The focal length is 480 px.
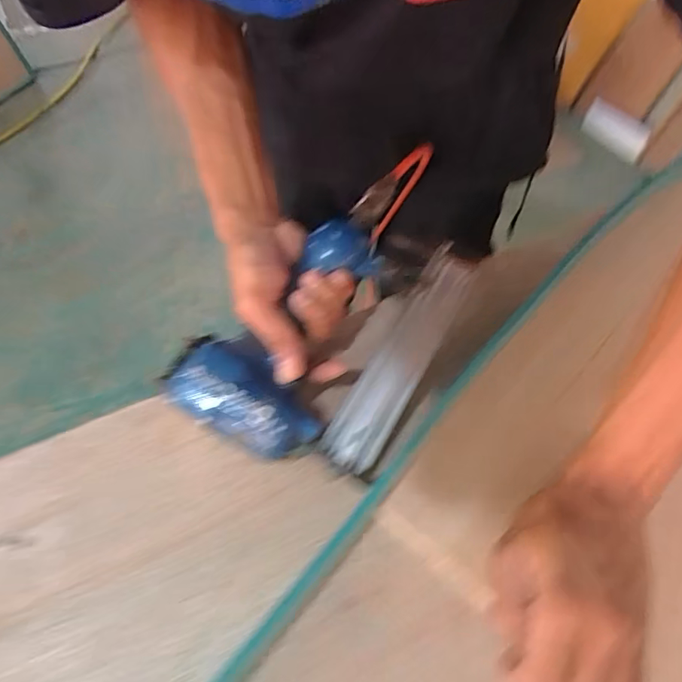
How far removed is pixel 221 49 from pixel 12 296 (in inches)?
58.18

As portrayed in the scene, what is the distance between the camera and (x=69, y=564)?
338 mm

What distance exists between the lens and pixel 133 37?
2.106 metres

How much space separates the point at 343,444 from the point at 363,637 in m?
0.125

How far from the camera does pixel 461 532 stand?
0.340m

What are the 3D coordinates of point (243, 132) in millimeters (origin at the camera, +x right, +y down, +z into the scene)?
(-80, -172, 395)

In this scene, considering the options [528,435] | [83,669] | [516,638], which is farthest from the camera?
[528,435]

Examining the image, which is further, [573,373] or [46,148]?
[46,148]

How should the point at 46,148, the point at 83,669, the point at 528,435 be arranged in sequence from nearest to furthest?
the point at 83,669 → the point at 528,435 → the point at 46,148

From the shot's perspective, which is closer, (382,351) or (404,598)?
(404,598)

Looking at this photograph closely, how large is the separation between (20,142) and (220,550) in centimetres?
209.4

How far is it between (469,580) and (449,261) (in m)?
0.234

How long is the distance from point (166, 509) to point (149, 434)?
0.202 feet

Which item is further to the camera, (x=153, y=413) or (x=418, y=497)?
(x=153, y=413)

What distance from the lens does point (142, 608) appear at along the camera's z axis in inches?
12.83

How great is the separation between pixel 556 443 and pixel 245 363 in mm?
246

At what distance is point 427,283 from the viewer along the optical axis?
383 millimetres

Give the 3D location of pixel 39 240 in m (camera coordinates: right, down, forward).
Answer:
(-1.043, -0.348, 1.658)

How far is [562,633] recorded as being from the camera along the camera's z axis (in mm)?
258

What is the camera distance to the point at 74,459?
1.229 feet

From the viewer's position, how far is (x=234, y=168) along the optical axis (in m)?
0.386

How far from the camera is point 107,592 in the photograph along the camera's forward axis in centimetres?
33.1

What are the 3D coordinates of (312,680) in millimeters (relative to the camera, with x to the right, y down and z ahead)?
(-18, 213, 300)
